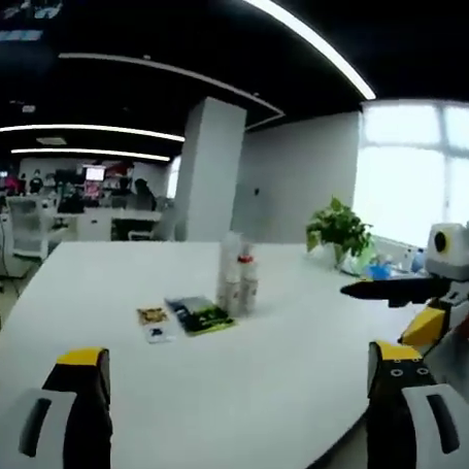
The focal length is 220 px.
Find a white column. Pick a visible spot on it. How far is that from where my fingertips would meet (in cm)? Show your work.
Where the fingertips would meet: pixel (233, 331), depth: about 12.4 cm
White column: pixel (208, 170), depth: about 291.5 cm
Ahead = object depth - fingertip depth = 291.5 - 12.4 = 279.1 cm
Right of the fingertips: about -40.9 cm
Down from the fingertips: about -112.2 cm
Straight-line distance = sqrt(ahead^2 + right^2 + down^2) = sqrt(279.1^2 + (-40.9)^2 + (-112.2)^2) = 303.6 cm
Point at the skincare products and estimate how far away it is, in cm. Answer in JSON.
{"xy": [236, 283], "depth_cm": 48.1}
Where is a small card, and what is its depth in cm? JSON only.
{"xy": [152, 317], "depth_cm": 42.4}
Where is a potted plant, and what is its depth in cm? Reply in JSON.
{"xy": [337, 227], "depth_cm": 103.3}
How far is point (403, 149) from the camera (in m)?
1.782
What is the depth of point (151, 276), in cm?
65.2
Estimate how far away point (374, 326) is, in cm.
47.8
